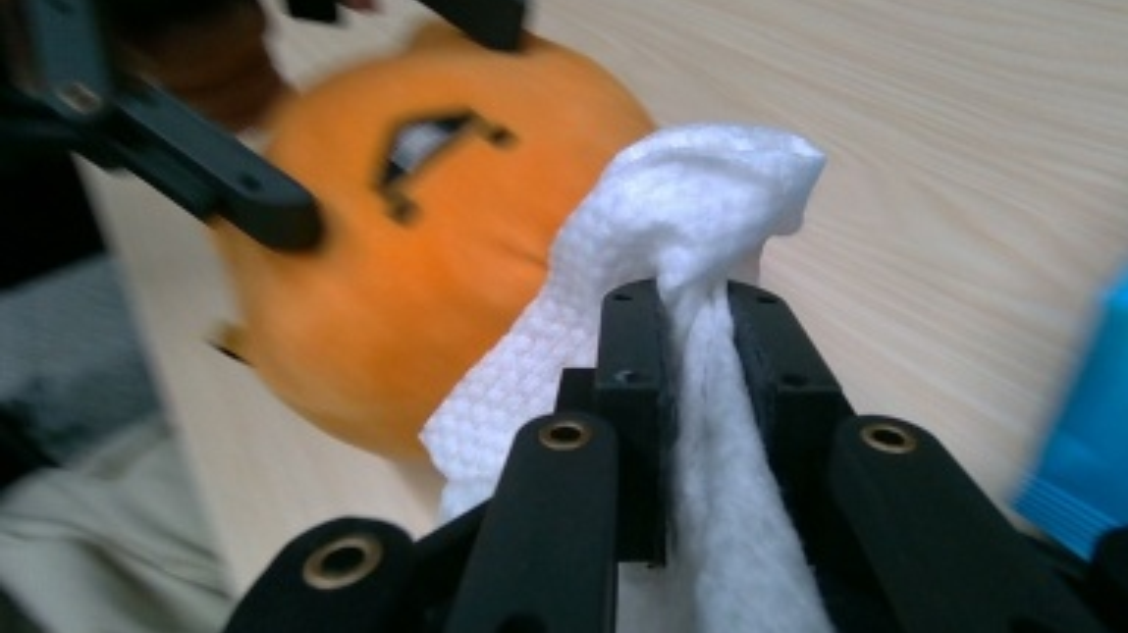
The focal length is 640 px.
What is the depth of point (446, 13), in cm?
17.5
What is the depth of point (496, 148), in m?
0.137
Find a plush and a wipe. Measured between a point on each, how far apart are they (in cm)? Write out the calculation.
Plush: at (443, 272), depth ≈ 12.3 cm
Wipe: at (708, 198), depth ≈ 10.3 cm
Offset across the image ≈ 5.0 cm
Depth offset = 12.3 - 10.3 = 2.0 cm
Total distance = √(offset across the image² + depth offset²) = √(5.0² + 2.0²) = 5.4 cm
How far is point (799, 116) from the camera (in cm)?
27.5
